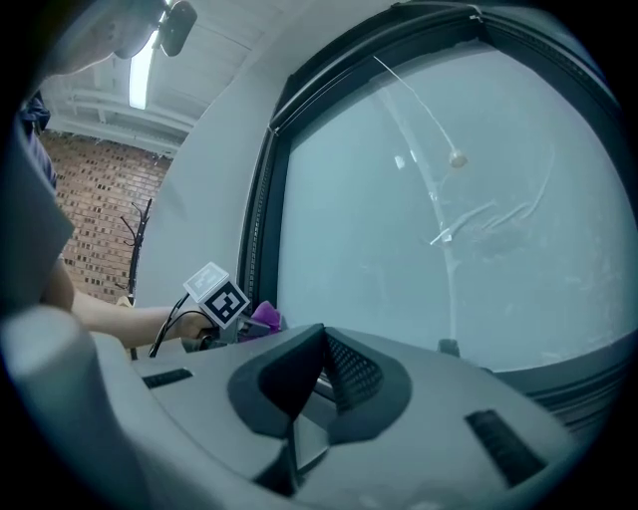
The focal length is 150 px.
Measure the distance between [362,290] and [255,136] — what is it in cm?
66.2

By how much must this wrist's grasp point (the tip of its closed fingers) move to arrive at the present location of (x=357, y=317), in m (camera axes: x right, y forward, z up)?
(0.070, 0.132, -0.057)

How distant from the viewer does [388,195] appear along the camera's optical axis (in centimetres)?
23.8

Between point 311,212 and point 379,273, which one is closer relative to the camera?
point 379,273

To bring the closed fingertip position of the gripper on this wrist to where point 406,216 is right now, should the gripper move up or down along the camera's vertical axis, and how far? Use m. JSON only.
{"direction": "up", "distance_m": 0.109}

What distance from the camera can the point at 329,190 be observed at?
1.102 ft

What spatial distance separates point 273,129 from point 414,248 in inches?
25.34

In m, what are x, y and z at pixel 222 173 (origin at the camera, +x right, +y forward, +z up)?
(-0.310, 0.400, 0.251)

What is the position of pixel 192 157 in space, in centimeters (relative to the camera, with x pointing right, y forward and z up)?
(-39.5, 33.8, 29.4)

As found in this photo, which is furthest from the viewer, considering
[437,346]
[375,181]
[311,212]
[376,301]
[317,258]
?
[311,212]

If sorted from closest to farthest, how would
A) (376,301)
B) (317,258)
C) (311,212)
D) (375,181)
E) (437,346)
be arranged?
(437,346), (376,301), (375,181), (317,258), (311,212)

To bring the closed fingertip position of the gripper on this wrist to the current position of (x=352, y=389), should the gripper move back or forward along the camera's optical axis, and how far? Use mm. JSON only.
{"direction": "back", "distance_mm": 39}

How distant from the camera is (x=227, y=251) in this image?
15.35 inches

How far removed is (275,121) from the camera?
1.519ft

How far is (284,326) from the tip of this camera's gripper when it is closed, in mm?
303

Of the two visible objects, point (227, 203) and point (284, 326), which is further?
point (227, 203)

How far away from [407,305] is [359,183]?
9.34 inches

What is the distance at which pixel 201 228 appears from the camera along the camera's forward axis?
0.35 metres

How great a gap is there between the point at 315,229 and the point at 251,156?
40.1 cm

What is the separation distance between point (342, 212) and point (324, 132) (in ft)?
0.98

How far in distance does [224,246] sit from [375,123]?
0.50 metres

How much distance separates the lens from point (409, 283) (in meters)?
0.20

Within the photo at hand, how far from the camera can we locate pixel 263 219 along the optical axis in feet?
1.36

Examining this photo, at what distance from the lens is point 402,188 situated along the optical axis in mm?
222

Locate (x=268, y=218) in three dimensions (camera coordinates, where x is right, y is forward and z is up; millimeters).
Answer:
(-150, 422, 99)

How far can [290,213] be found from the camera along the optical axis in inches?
16.82

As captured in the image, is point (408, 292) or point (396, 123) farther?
point (396, 123)
